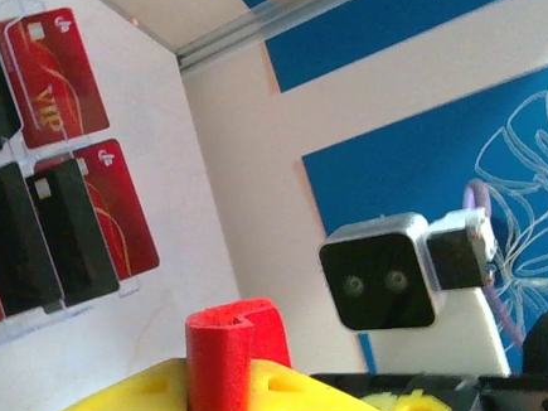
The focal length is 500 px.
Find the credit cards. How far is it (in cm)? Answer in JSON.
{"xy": [53, 72], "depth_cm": 31.9}
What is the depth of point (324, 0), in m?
0.778
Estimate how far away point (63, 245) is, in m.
0.302
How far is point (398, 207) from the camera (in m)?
0.719
